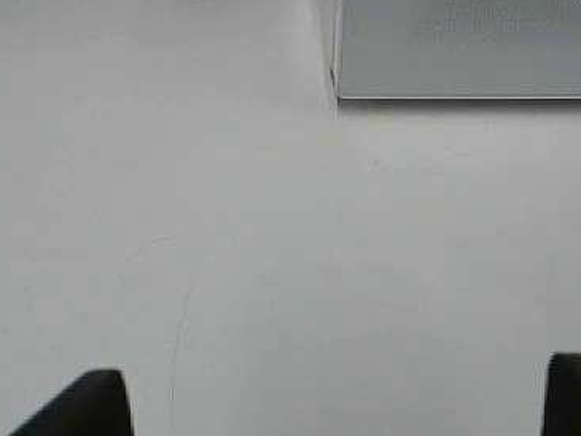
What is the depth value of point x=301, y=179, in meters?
0.525
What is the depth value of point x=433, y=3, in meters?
0.501
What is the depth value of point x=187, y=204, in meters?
0.512
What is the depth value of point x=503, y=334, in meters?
0.436
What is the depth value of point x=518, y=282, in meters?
0.460
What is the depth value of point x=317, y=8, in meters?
0.663
